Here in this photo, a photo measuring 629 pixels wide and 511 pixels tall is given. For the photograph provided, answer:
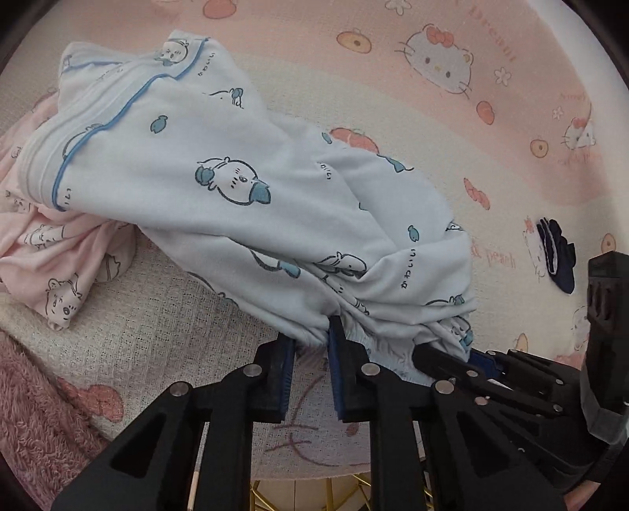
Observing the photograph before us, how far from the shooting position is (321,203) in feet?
0.38

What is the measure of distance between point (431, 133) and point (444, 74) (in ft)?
0.91

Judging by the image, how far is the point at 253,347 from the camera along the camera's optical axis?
5.10 inches

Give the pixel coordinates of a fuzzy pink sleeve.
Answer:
(35,413)

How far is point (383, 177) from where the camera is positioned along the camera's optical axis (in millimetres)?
159

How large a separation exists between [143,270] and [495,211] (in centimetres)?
40.4

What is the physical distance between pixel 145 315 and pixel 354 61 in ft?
1.47

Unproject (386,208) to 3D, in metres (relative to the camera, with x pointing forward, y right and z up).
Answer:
(0.153, 0.051, 0.035)

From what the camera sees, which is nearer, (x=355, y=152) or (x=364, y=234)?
(x=364, y=234)

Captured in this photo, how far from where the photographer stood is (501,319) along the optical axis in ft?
0.66

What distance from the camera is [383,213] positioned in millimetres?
152

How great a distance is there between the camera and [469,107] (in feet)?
1.27

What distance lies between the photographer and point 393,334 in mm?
125

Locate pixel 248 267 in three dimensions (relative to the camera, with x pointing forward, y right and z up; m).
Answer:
(0.098, -0.026, -0.003)

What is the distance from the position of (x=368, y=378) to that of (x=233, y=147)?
0.12 meters

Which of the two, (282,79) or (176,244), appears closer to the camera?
(176,244)

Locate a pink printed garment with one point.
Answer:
(51, 252)

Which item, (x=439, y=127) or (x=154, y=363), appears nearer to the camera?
(x=154, y=363)

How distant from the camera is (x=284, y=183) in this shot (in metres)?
0.11
